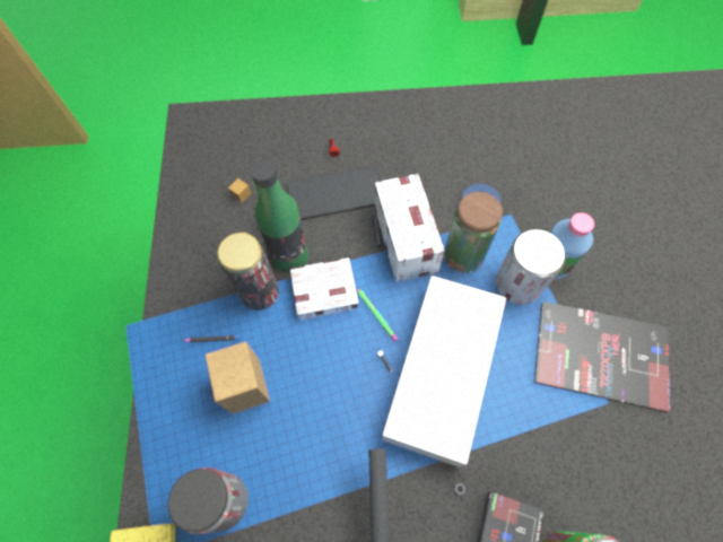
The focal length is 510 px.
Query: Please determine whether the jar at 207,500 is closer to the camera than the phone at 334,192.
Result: Yes.
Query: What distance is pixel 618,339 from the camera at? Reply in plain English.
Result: The image puts pixel 618,339 at a depth of 75.3 centimeters.
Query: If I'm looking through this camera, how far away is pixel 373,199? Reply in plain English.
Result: From the viewpoint of this photo, pixel 373,199 is 86.5 centimeters away.
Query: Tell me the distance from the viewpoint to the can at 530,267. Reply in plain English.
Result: Along the camera's viewing axis, the can at 530,267 is 69.4 centimeters out.
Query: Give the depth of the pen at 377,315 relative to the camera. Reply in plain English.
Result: The range from the camera to the pen at 377,315 is 77.6 centimeters.
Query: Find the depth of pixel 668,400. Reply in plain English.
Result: Measured from the camera, pixel 668,400 is 71.4 centimeters away.
